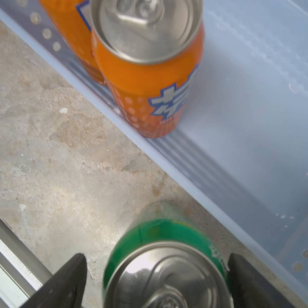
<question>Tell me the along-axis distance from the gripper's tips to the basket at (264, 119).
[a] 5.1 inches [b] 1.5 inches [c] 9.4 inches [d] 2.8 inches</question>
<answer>[a]</answer>
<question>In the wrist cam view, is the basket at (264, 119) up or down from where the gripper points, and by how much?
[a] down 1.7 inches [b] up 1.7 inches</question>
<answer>[b]</answer>
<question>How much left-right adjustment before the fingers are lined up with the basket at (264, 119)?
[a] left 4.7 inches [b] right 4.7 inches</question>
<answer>[b]</answer>
